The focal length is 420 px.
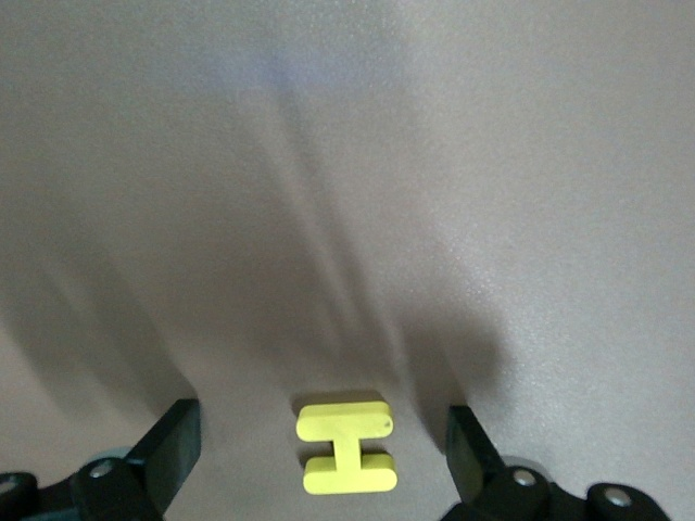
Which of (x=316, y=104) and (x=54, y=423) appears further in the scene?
(x=54, y=423)

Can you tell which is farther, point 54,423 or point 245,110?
point 54,423

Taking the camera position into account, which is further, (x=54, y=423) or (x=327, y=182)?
(x=54, y=423)

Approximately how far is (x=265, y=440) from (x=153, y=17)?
136mm

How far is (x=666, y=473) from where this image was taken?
0.142 m

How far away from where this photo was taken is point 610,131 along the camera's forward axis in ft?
0.394

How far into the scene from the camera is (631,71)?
11.7 cm

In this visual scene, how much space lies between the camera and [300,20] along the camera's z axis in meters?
0.117

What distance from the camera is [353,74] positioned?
12.0 centimetres

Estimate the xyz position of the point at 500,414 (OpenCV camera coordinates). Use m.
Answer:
(0.050, 0.050, 0.140)

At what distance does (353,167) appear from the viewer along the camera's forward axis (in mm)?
125

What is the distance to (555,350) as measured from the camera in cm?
13.4

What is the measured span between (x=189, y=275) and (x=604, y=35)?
0.140 m

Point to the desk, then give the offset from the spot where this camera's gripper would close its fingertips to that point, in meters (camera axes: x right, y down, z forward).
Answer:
(348, 164), offset (0.009, -0.092, -0.039)

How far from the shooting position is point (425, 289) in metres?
0.132

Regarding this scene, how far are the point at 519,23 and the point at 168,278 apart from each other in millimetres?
128

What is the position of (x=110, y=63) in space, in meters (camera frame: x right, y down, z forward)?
(-0.070, -0.059, 0.122)

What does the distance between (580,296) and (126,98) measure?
5.92 inches
